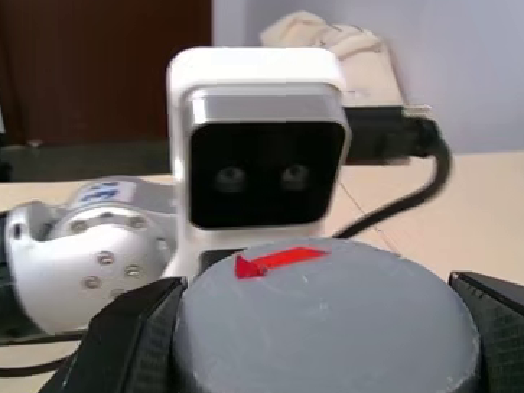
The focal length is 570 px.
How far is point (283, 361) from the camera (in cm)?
8.0
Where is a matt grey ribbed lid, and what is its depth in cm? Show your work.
Pixel: (325, 367)
Edges: (177, 329), (473, 385)
Size in the image = √((473 - 177)² + (385 - 329)²) = 301 px
Physical size ≈ 4.4 cm
Distance = focal length × physical size / size in the image = 570 × 4.4 / 301 = 8.3 cm
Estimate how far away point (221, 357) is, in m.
0.08
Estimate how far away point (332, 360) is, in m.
0.08
